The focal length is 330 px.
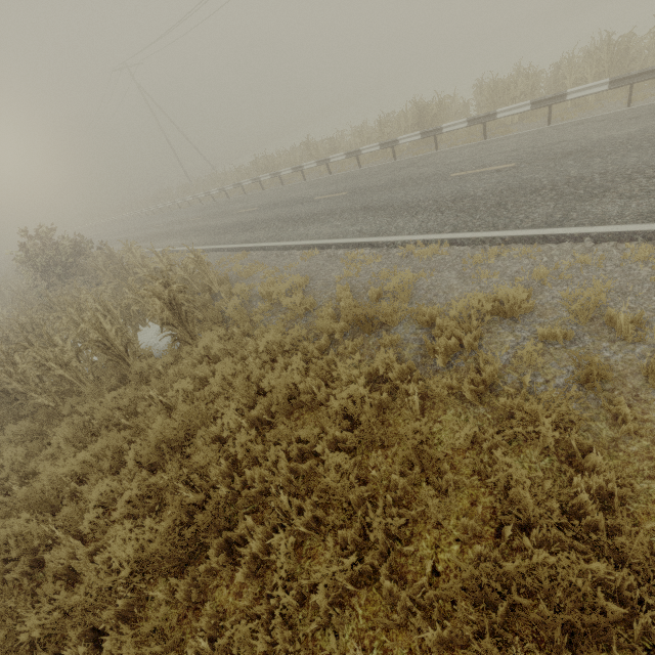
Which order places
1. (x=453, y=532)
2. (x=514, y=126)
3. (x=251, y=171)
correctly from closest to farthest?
(x=453, y=532)
(x=514, y=126)
(x=251, y=171)

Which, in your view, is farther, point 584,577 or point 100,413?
point 100,413

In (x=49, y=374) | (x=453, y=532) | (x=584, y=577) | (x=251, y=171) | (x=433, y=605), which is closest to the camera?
(x=584, y=577)

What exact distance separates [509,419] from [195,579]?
161 inches

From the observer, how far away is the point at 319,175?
62.3 feet

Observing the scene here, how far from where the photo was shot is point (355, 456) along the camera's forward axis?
169 inches

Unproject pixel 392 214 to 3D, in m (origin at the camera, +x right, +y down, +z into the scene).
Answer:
(1.86, -3.24, 9.38)

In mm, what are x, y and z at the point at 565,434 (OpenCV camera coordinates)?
(2429, 1092, 3344)

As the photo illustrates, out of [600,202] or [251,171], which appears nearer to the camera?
[600,202]

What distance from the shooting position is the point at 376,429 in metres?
4.23

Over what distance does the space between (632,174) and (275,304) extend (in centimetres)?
781

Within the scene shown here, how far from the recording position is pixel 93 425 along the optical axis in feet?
23.0

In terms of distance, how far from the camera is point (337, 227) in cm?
1026

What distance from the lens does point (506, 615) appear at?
2645mm

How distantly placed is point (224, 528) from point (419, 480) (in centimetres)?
244

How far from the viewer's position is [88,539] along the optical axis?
4523 mm

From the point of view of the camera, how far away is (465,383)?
158 inches

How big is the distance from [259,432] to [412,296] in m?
3.71

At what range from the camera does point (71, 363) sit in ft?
23.9

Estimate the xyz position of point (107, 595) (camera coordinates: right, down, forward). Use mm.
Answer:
(-2541, 3098, 3791)

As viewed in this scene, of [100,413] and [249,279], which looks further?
[249,279]
